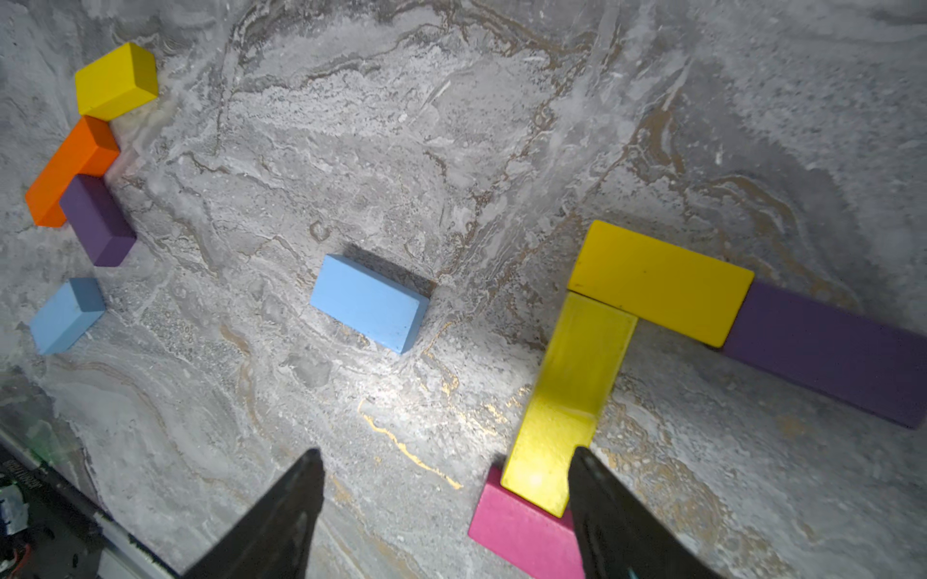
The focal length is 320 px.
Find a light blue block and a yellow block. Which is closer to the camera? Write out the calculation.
Light blue block: pixel (365, 300), depth ≈ 16.9 cm
Yellow block: pixel (594, 330), depth ≈ 14.0 cm
Compare the depths: 14.0 < 16.9
Answer: yellow block
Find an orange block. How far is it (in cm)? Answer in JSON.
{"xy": [88, 151], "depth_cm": 23.2}
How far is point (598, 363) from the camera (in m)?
0.140
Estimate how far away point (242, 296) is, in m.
0.209
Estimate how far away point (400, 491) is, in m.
0.180
